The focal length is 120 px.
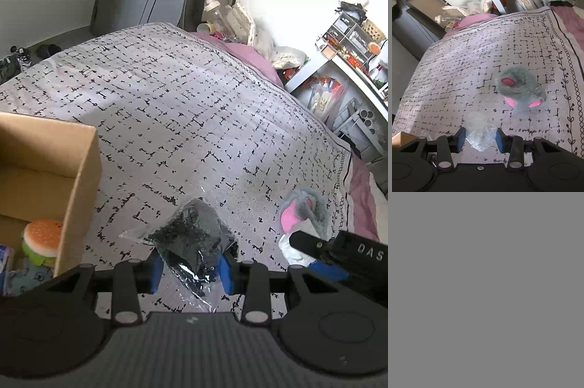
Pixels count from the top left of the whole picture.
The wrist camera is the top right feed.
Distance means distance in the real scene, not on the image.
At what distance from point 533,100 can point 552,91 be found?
0.251 feet

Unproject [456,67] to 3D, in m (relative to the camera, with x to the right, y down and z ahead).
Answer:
(-0.113, -0.105, 0.423)

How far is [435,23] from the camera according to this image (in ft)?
2.293

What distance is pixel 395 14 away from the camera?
2.555ft

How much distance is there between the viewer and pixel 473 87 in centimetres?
32.4

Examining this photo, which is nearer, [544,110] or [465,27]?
[544,110]

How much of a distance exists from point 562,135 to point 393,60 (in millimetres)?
1747

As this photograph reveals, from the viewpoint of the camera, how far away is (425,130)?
333mm

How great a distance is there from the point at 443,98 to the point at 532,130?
0.912 ft

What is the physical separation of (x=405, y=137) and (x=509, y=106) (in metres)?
0.272

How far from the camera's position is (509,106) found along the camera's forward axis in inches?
10.05

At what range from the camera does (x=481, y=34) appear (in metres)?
0.467

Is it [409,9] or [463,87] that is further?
[409,9]

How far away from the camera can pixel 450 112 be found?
0.318 metres

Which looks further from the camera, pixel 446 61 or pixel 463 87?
pixel 446 61

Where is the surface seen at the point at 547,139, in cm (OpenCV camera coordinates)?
(11.1, 7.9, 19.3)

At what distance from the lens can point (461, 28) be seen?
2.039 ft
